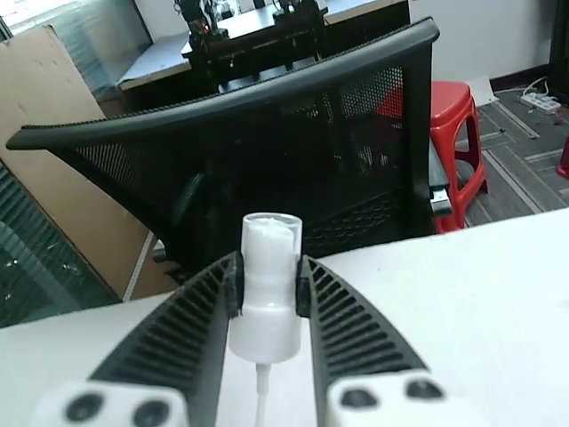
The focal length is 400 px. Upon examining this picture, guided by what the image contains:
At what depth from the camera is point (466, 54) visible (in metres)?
2.082

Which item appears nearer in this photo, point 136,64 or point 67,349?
point 67,349

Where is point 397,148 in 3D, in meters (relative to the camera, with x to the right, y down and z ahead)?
(0.150, -0.092, 0.565)

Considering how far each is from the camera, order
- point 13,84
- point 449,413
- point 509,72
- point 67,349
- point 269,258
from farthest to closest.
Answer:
point 509,72
point 13,84
point 67,349
point 269,258
point 449,413

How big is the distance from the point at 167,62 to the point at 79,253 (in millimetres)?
839

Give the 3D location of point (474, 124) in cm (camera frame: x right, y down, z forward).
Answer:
(64.8, -31.4, 142.3)

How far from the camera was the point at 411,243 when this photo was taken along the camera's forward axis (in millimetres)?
434

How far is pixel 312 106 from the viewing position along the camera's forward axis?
0.460m

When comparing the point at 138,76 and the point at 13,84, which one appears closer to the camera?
the point at 13,84

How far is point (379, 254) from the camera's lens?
436mm

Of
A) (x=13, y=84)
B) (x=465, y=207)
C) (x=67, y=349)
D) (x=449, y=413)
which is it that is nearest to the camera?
(x=449, y=413)

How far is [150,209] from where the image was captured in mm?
600

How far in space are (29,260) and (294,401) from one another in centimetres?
98.2

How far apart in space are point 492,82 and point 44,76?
81.86 inches

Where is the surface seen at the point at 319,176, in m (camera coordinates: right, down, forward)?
(0.042, -0.055, 0.589)

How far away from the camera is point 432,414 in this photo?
72mm

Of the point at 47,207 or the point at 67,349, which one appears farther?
the point at 47,207

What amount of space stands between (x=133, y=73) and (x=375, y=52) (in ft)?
5.023

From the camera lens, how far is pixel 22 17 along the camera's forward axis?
1.178 metres

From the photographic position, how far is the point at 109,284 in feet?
4.323

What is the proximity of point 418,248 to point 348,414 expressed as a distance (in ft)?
1.225

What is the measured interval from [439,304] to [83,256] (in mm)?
1159

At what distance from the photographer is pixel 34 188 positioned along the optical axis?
1105mm
